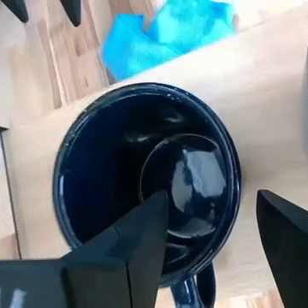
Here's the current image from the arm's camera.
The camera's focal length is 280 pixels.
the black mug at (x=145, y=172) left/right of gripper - left
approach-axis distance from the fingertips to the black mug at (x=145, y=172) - 86mm
